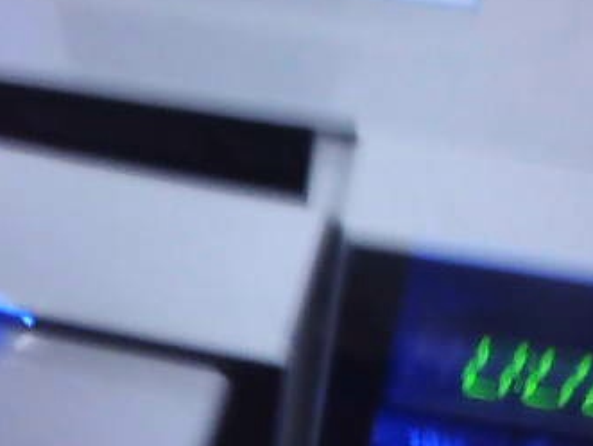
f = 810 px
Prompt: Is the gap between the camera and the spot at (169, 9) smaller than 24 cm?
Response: yes

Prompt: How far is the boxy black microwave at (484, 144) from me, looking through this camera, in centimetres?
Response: 15.2

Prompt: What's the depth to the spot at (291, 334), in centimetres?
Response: 12.1

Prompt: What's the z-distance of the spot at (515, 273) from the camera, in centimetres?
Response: 13.1

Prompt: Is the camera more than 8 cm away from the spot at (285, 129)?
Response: yes

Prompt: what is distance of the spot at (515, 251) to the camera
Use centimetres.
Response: 13.1

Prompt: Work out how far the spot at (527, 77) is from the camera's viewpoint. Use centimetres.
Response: 17.3

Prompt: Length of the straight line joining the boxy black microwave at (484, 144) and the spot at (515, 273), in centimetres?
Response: 3.2

